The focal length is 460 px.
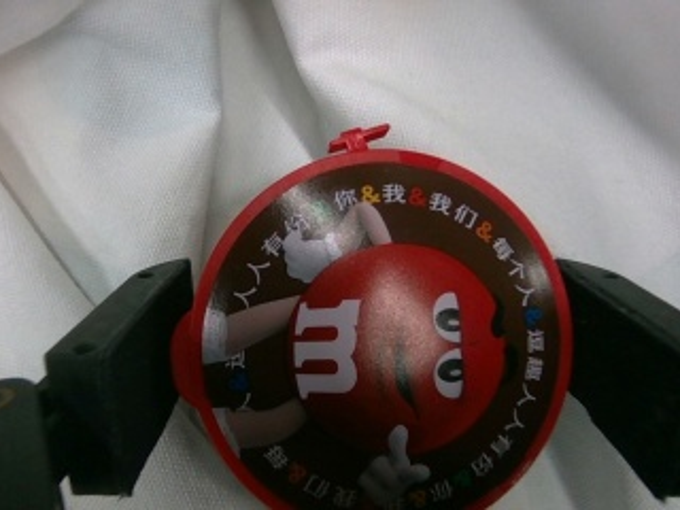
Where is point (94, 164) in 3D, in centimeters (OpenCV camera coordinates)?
(-6.1, -2.3, 11.4)

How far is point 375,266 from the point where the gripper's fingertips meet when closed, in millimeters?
39

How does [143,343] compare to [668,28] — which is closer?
[143,343]

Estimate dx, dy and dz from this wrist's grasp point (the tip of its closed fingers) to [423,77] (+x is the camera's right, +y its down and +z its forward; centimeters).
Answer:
(1.4, -5.1, 0.3)

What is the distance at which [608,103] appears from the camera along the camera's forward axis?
0.120 metres

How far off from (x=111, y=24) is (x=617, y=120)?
12.9 cm

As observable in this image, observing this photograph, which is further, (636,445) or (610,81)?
(610,81)

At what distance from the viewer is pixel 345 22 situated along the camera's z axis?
0.117 m

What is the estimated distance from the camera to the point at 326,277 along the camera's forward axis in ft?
0.238

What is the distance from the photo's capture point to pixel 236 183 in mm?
140

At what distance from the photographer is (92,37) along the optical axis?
111mm

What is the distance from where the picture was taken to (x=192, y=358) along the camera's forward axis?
0.215ft

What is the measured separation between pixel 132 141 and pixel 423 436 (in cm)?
9.6

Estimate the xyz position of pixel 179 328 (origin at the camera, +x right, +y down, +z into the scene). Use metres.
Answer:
(-0.029, 0.013, 0.082)

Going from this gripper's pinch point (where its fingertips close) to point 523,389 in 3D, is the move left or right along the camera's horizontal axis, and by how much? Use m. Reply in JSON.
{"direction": "right", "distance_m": 0.024}

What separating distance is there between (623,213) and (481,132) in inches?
1.60

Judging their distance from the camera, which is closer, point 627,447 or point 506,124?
point 627,447

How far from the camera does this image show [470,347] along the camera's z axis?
0.075 metres

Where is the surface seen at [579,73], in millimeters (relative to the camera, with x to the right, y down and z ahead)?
(63, -48, 123)

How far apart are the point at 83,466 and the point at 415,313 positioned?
53 millimetres

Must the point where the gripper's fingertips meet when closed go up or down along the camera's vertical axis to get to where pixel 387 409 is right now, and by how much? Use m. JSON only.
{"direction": "down", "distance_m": 0.018}

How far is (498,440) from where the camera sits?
0.249 ft

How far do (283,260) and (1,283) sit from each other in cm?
7.8

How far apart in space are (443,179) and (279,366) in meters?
0.040

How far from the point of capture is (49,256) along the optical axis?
10.7cm
